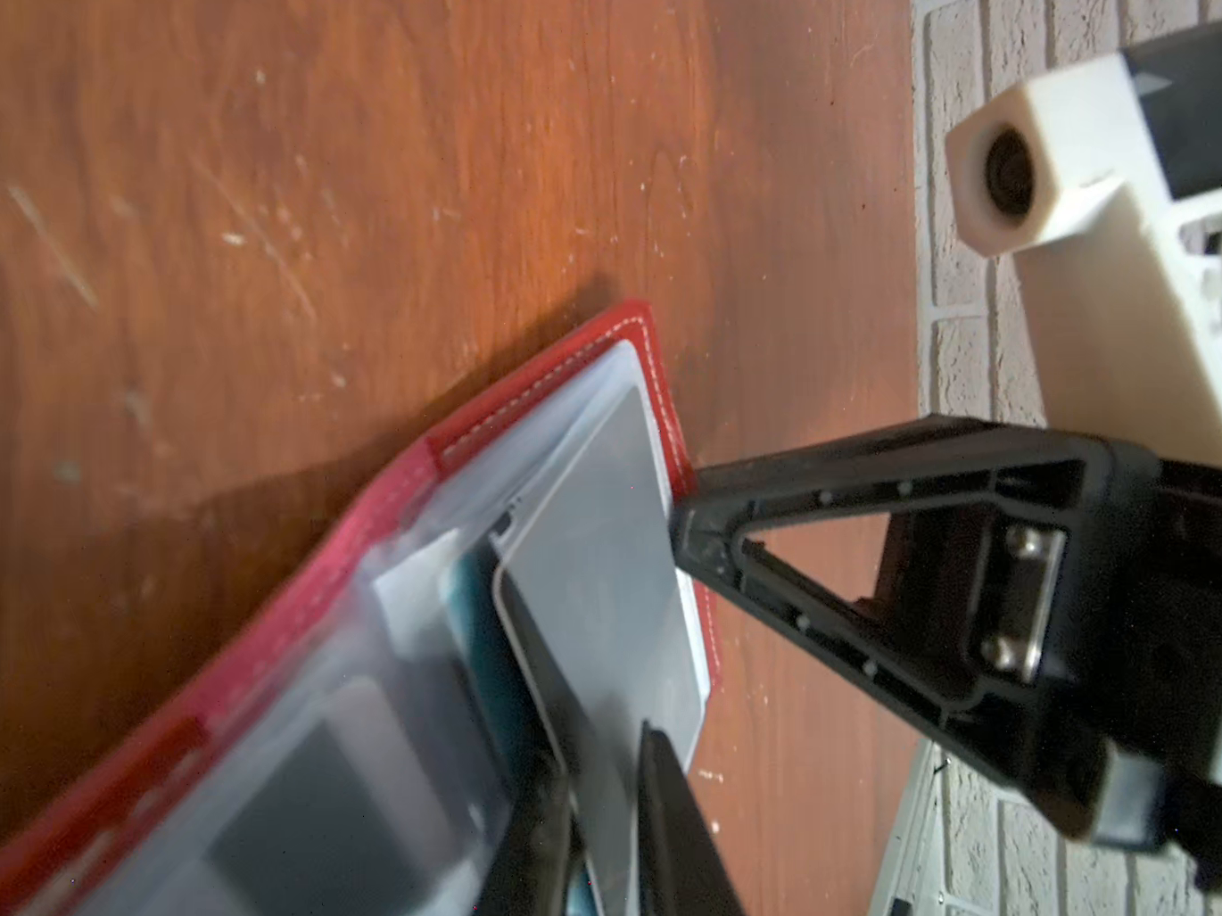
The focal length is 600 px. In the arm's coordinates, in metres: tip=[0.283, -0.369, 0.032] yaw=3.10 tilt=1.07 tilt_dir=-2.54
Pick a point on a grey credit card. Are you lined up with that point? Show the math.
Grey credit card: at (593, 593)
Going straight down, the gripper lands at: (602, 764)
Offset right in the picture ~ 0.001 m
Offset up in the picture ~ 0.024 m
Picture right, in the arm's axes = (cos(yaw), sin(yaw)) = (cos(3.10), sin(3.10)) = (-0.999, 0.042)
Picture up, in the arm's axes = (-sin(yaw), cos(yaw)) = (-0.042, -0.999)
Move = offset right * picture right + offset up * picture up = 0.001 * (-0.999, 0.042) + 0.024 * (-0.042, -0.999) = (-0.002, -0.024) m
Target = tip + move = (0.283, -0.369) + (-0.002, -0.024) = (0.281, -0.393) m
Length of the move = sqrt((-0.002)**2 + (-0.024)**2) = 0.024 m
Lined up (within 0.02 m)? 0.024 >= 0.02, so no
